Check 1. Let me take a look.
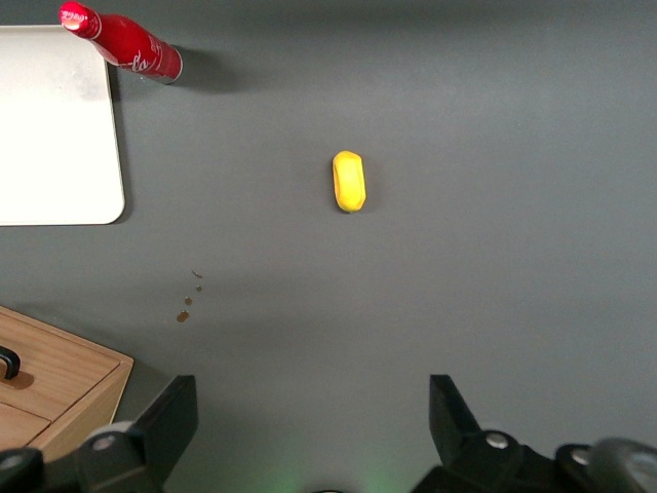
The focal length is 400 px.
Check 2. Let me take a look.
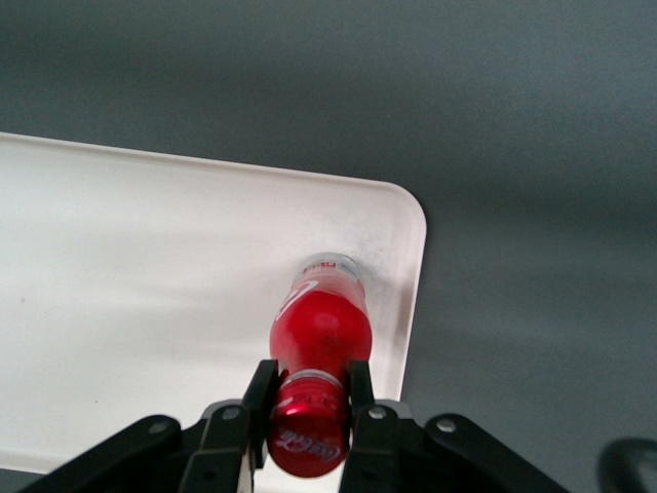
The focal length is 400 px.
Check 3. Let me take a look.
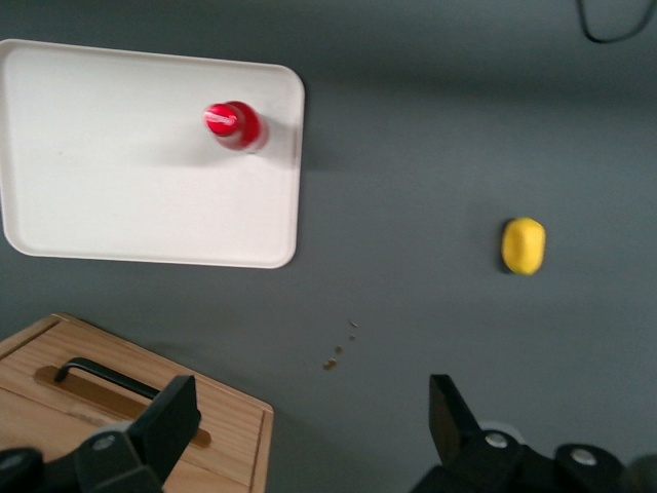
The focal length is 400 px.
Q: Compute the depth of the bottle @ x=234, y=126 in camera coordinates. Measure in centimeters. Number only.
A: 34.8
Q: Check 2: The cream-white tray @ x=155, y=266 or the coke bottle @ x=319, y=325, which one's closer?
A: coke bottle
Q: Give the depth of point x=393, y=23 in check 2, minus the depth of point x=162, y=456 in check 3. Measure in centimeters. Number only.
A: 17.4
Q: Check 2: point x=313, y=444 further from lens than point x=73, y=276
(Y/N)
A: N
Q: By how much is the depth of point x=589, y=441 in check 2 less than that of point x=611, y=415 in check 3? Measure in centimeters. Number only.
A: 35.1
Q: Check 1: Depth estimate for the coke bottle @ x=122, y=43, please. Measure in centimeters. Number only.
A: 41.1
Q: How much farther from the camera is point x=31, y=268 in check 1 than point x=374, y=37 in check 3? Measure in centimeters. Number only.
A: 9.1
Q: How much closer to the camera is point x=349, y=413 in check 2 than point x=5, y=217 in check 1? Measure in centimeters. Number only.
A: 45.8
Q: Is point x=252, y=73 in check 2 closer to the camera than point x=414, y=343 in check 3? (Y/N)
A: Y
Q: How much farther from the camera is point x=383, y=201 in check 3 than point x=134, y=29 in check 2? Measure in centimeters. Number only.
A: 26.4
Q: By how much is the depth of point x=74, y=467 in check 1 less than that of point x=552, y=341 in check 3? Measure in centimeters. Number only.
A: 53.7
